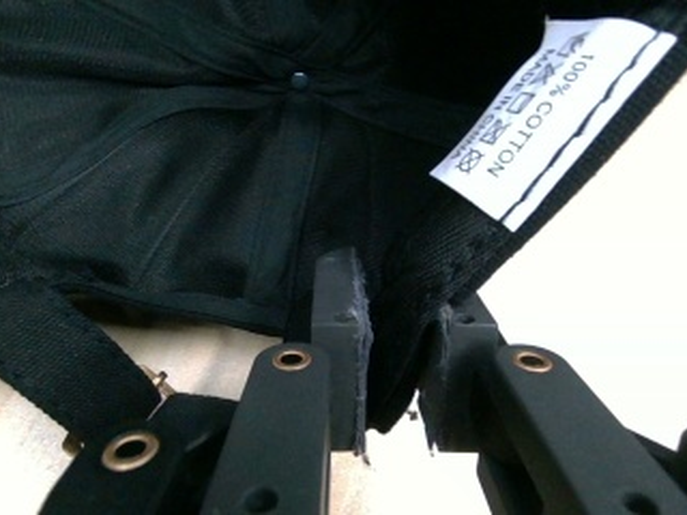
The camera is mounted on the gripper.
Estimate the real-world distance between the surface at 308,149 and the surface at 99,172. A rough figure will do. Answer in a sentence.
The distance is about 0.07 m.

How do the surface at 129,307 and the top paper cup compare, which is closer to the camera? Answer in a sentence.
I can't tell, because I don't see any top paper cup.

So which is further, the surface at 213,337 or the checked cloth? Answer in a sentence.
I can't answer that: there isn't a checked cloth in the photo.

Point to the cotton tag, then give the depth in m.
544,110, 0.08 m

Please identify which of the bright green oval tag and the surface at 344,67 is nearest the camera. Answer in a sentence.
I don't see any bright green oval tag in this image.

